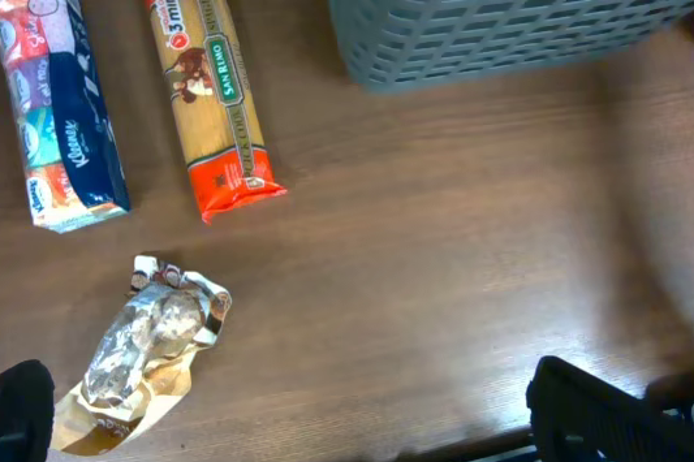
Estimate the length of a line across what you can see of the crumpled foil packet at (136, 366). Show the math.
Physical span ≈ 9.0 cm
Edges: (98, 346), (187, 393)
Span in the image = √((187 − 98)² + (393 − 346)²) = 101 px
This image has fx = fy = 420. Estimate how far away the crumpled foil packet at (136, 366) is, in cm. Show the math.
Depth = focal length × physical span ÷ span in the image = 420 × 9.0 ÷ 101 = 37.4 cm
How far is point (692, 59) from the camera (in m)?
0.51
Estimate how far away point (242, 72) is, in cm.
44.1
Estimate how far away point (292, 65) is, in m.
0.47
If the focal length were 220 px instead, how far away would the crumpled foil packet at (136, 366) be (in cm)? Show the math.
Depth = focal length × physical span ÷ span in the image = 220 × 9.0 ÷ 101 = 19.6 cm
